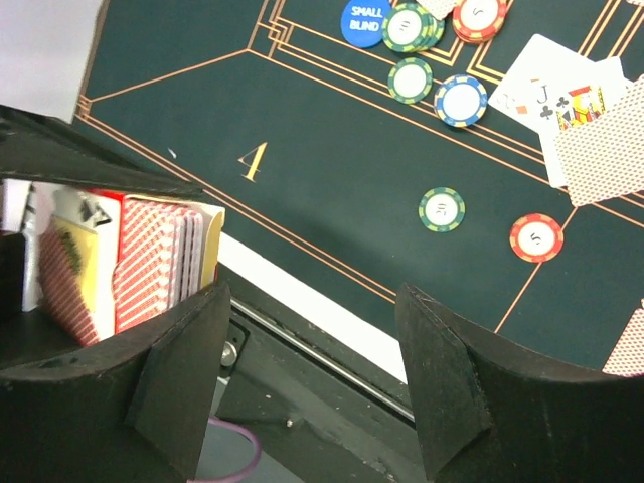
- Horizontally speaking, is the red-orange chip near (x=535, y=233) right of the tool tip? Answer yes or no.
- yes
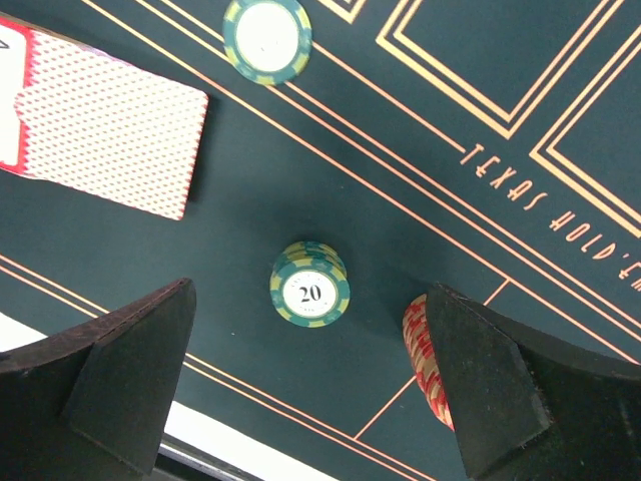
- Horizontally speaking, is the green chip near (x=265, y=32) right of the tool tip? Answer yes or no.
- no
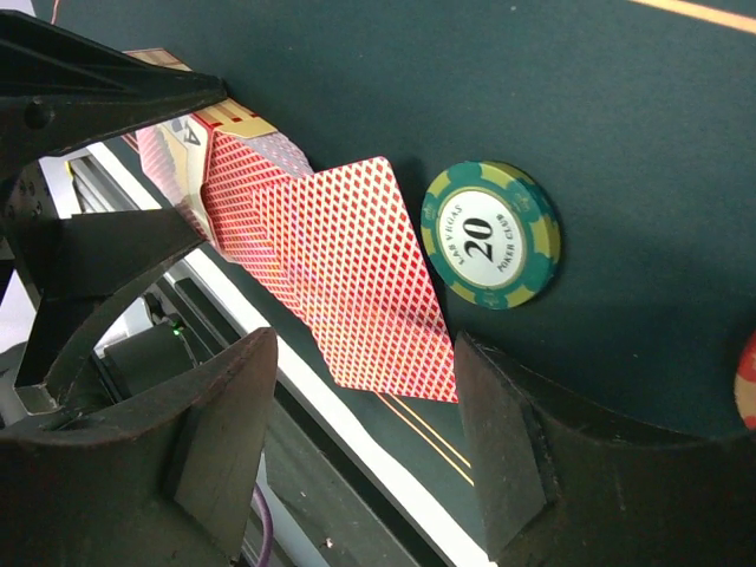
- Horizontally speaking, is the green chip right of the tool tip? Answer yes or no.
- yes
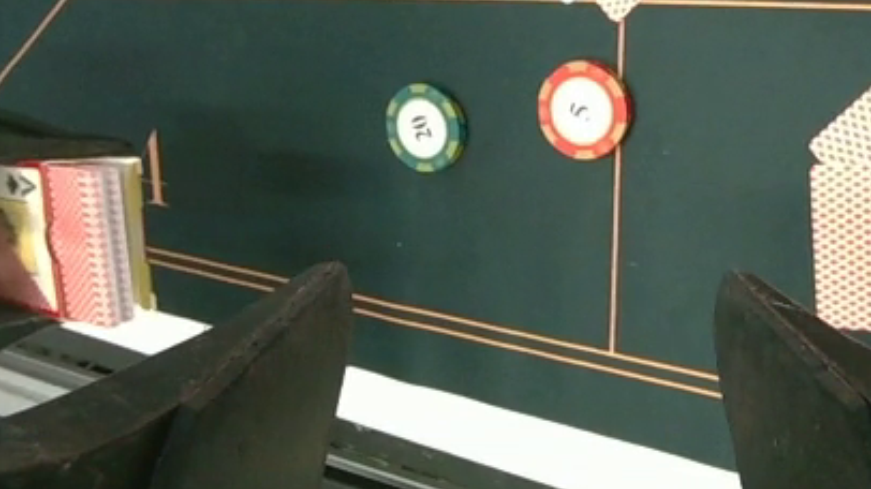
- Horizontally speaking, is the red-orange chip near (x=584, y=99) right of the tool tip? Answer yes or no.
- yes
